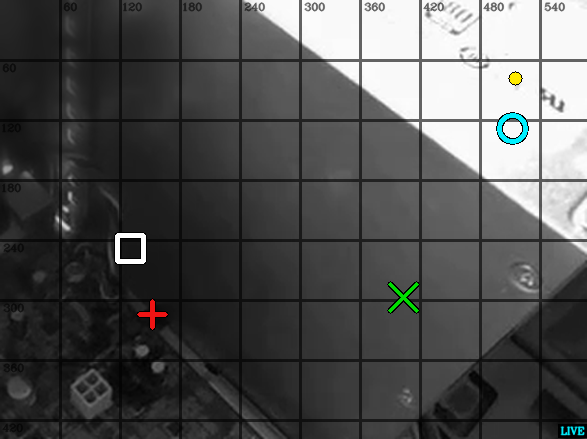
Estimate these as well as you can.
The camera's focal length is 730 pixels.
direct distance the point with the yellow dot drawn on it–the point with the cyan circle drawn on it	1.4 centimeters
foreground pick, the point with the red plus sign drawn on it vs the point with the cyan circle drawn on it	the point with the cyan circle drawn on it
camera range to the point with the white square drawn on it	25.6 centimeters
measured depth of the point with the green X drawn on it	17.0 centimeters
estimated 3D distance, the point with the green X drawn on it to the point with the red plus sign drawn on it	12.4 centimeters
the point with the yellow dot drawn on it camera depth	15.4 centimeters
